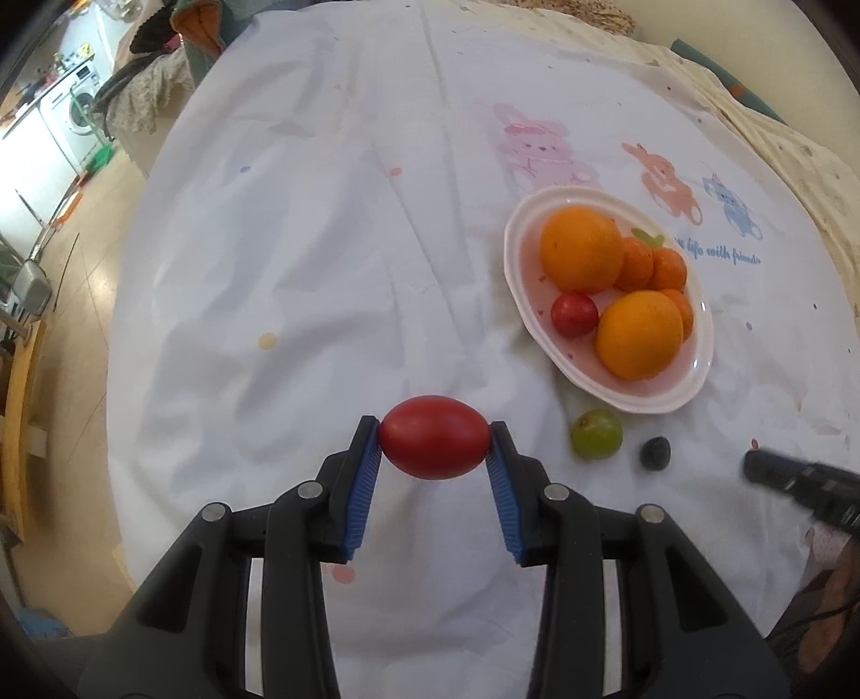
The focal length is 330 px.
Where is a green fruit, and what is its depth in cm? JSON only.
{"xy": [595, 434], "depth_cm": 16.6}
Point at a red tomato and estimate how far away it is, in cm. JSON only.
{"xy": [434, 437], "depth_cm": 10.4}
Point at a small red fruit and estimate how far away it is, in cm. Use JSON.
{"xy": [574, 315], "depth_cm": 20.0}
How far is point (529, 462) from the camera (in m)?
0.093
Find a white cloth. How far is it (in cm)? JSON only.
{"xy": [279, 257], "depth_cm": 18.9}
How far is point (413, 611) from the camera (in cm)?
12.1
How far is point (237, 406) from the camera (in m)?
0.152
